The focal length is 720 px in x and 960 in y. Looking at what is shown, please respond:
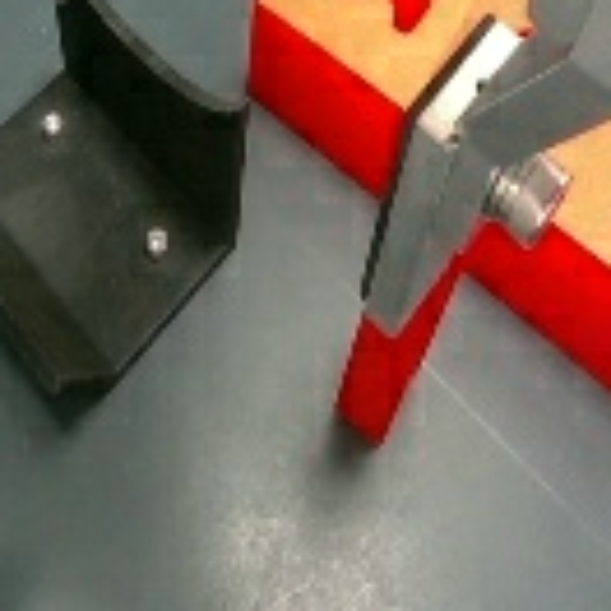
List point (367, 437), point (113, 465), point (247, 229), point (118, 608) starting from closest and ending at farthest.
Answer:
point (118, 608), point (113, 465), point (367, 437), point (247, 229)

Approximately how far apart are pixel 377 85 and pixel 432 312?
0.108 meters

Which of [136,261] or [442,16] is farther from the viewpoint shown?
[442,16]

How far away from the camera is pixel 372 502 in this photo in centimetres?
30.3

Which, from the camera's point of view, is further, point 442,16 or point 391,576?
point 442,16

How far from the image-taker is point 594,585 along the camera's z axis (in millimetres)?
304

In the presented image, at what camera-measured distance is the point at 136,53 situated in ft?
0.995

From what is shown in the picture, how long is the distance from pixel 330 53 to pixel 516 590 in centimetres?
18.4

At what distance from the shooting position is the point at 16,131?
0.339 m

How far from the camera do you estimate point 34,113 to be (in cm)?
34.5

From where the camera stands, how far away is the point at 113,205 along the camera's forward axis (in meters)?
0.331

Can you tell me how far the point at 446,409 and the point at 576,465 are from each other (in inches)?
2.12

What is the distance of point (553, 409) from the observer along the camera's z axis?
332 millimetres

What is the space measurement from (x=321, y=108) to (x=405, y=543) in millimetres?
155

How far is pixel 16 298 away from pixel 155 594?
104 mm

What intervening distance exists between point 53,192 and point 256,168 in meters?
0.101

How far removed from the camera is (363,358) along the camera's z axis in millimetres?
282

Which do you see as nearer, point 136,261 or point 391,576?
point 391,576

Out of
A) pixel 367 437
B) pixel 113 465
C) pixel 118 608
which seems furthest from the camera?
pixel 367 437

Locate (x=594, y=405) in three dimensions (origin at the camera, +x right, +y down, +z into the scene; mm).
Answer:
(123, 31, 336)

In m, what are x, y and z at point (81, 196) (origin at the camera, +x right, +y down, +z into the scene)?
(-0.106, -0.039, 0.331)

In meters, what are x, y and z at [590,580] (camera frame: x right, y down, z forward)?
(0.108, 0.079, 0.304)

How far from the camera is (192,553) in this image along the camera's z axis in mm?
283
